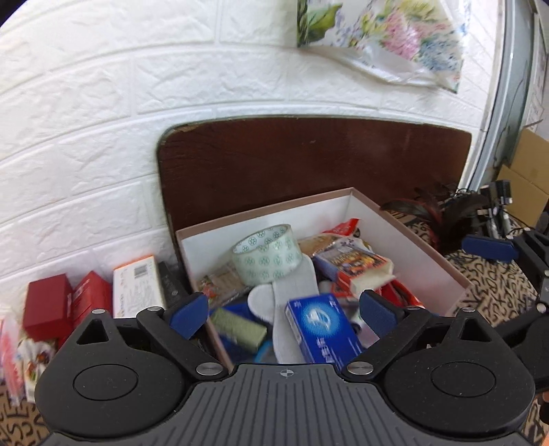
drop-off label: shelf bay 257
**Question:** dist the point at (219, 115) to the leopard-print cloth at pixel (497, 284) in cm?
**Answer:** 63.4

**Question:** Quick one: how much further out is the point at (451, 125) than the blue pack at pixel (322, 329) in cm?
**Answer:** 34.5

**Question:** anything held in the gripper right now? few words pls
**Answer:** No, nothing held

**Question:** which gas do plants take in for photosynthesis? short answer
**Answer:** Carbon dioxide

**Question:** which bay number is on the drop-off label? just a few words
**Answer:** Bay 257

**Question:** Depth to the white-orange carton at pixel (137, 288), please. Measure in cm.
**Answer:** 27.7

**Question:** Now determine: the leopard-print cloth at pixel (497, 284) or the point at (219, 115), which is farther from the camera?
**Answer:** leopard-print cloth at pixel (497, 284)

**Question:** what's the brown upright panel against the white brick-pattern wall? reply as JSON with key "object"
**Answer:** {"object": "headboard"}

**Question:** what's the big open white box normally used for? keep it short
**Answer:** Storing or carrying things

